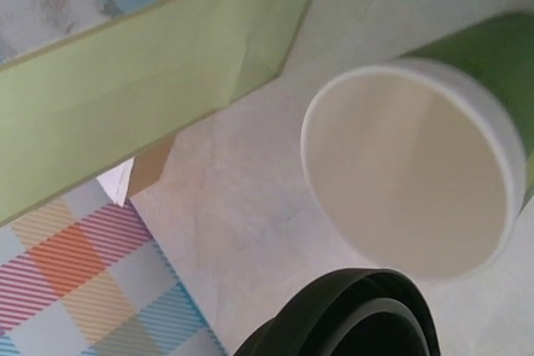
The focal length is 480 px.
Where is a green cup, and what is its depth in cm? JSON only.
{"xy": [429, 145], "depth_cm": 16.5}
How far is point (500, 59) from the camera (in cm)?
16.0
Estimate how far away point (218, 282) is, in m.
0.63
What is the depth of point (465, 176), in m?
0.16
